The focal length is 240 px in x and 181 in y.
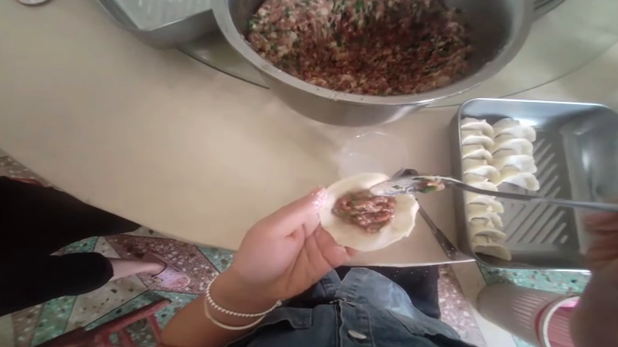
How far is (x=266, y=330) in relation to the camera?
0.650ft

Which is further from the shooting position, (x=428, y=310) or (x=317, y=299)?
(x=428, y=310)

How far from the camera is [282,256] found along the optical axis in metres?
0.14

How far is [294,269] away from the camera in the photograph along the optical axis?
157mm

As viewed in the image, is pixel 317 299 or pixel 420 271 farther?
pixel 420 271

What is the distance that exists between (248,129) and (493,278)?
1.29 meters

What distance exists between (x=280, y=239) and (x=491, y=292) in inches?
51.43

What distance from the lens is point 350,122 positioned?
11.66 inches

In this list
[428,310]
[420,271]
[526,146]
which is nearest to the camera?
[526,146]

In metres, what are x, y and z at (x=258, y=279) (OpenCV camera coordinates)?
(-0.031, 0.087, 0.137)

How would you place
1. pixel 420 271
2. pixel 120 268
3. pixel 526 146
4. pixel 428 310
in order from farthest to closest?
1. pixel 120 268
2. pixel 420 271
3. pixel 428 310
4. pixel 526 146

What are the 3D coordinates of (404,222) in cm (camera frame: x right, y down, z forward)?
(6.7, 4.6, 16.5)

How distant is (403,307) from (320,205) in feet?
1.16

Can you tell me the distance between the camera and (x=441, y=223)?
284 millimetres

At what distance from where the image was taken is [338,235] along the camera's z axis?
16.8cm

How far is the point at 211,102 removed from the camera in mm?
333

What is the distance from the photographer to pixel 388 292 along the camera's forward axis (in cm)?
36.8

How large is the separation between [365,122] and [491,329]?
4.354ft

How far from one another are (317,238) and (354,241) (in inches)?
1.06

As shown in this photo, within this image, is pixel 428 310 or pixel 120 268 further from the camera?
pixel 120 268

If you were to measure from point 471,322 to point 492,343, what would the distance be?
14.6cm

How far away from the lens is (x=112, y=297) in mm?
916

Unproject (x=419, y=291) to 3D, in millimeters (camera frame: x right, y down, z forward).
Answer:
(213, 302, 425)
